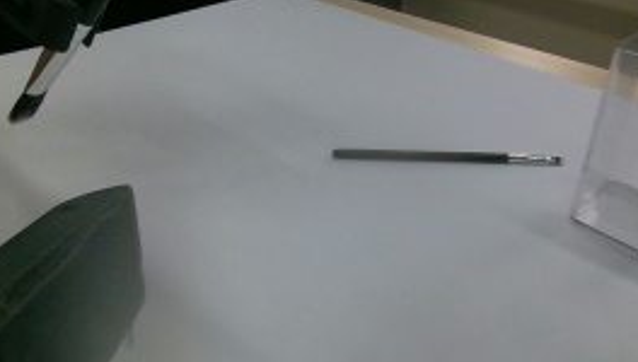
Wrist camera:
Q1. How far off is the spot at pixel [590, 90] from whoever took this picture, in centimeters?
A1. approx. 42 cm

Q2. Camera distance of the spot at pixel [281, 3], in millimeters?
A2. approx. 635 mm

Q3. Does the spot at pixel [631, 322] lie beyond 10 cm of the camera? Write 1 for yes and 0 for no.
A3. 1

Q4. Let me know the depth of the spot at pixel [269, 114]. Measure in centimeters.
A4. approx. 40 cm

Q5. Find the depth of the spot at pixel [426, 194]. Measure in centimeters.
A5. approx. 31 cm

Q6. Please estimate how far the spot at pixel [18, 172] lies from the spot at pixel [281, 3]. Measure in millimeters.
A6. approx. 388 mm

